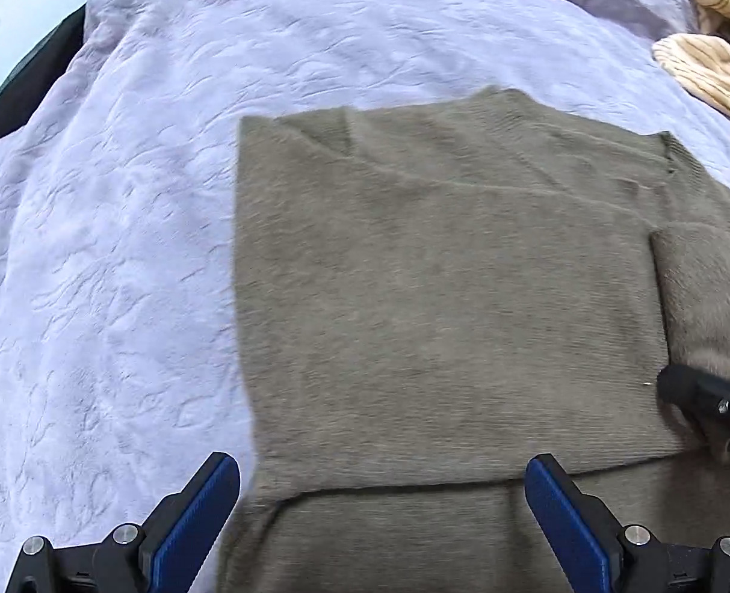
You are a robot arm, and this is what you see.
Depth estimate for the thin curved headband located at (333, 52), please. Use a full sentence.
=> No thin curved headband in view, so I can't say.
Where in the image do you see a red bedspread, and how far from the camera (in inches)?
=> I can't find the red bedspread in this picture.
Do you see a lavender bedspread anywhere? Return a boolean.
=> true
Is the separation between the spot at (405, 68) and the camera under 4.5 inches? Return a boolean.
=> false
